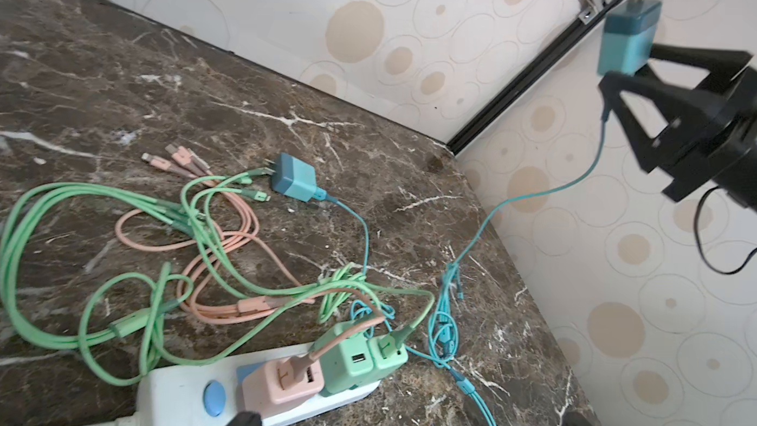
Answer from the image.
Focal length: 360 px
- Need the farther of the pink plug at (288, 380) and the teal plug at (631, 21) from the camera.
[1] the pink plug [2] the teal plug
- 2
- Determine the physical width of the pink plug at (288, 380).
[1] 6.4 centimetres [2] 3.2 centimetres
- 2
